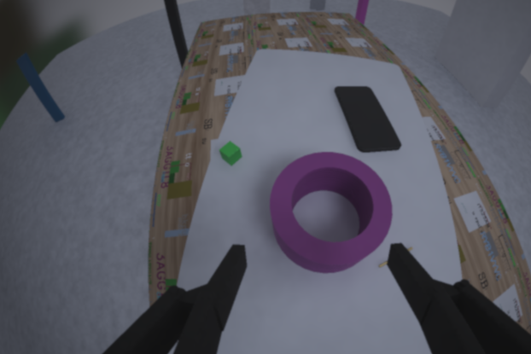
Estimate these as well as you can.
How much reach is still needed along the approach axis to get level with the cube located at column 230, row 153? Roughly 6.0 inches.
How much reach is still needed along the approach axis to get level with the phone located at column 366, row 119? Roughly 8.8 inches.
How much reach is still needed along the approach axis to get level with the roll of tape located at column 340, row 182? Roughly 5.0 inches.
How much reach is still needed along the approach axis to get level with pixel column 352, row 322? Roughly 1.6 inches.
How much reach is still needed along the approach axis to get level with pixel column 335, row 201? Roughly 5.3 inches.
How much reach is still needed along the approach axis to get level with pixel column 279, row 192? Roughly 3.5 inches.
